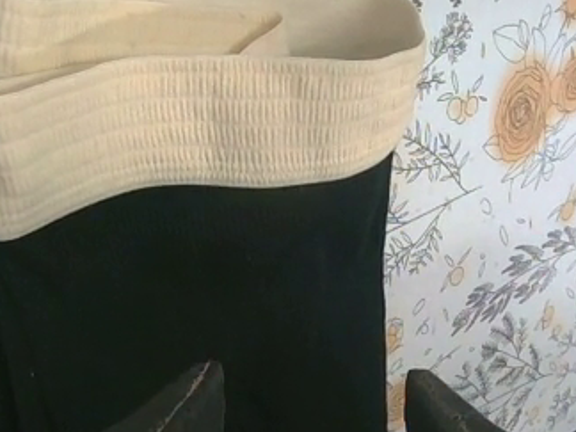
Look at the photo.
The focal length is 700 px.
1. In this picture, how far from the camera is the surface at column 43, row 285, in inches?
7.2
2. How far back is the surface at column 461, row 130 relative to the surface at column 75, row 136, as seen by the camera, in inches?
4.8
3. What's the range from the camera to the surface at column 66, row 322, in inches?
7.4
4. Could you estimate how far the surface at column 143, row 226 is from the camera, in inches?
7.6
5. Estimate how far the surface at column 461, row 130 lies from the surface at column 402, row 59 in the physical scene. I need it in inches.
4.1
6. From where this photo was taken, how far away is the surface at column 402, row 59, in inches?
7.4
